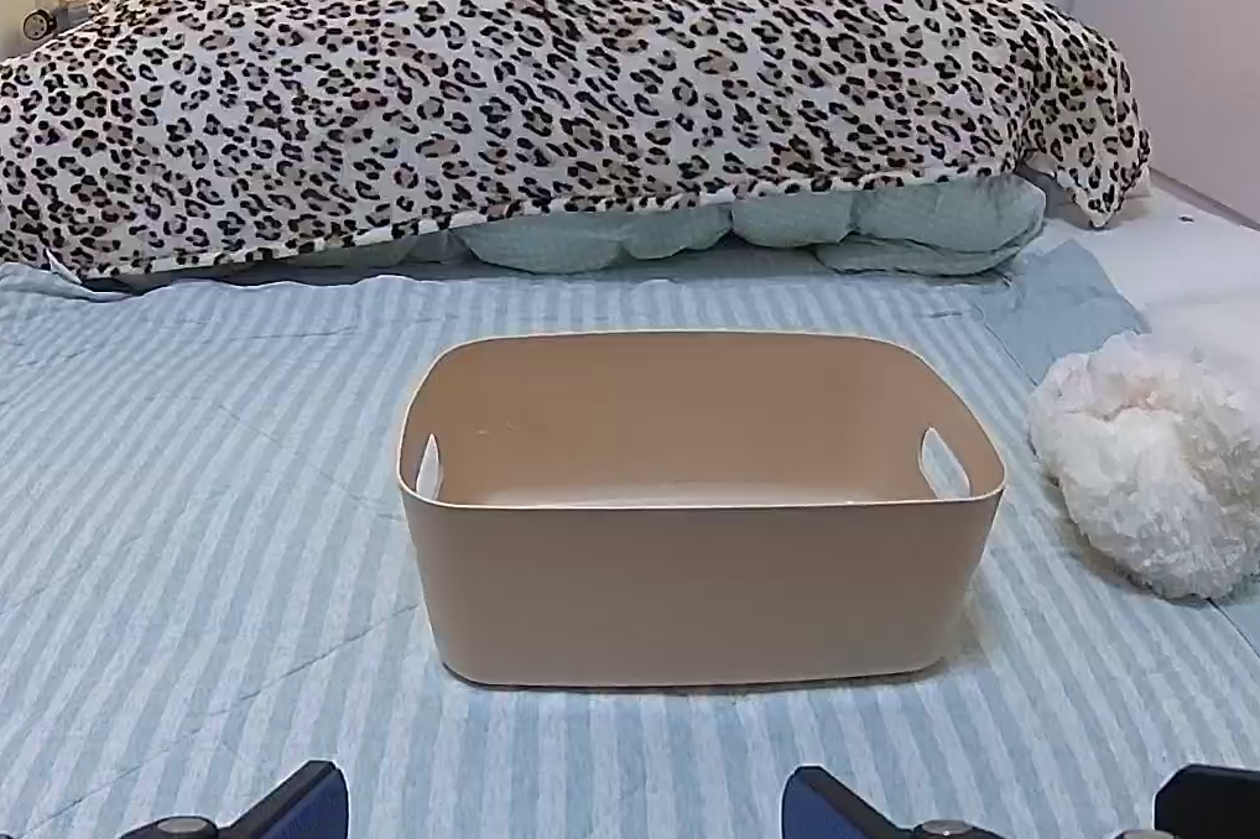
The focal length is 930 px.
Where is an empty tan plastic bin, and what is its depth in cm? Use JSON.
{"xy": [697, 566], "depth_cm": 40.8}
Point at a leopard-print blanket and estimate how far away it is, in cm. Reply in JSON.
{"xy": [493, 60], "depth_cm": 83.8}
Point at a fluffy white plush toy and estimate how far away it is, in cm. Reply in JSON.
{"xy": [1156, 462], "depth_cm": 50.2}
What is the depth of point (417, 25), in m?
0.83
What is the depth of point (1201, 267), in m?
0.85
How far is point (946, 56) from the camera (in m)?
0.83
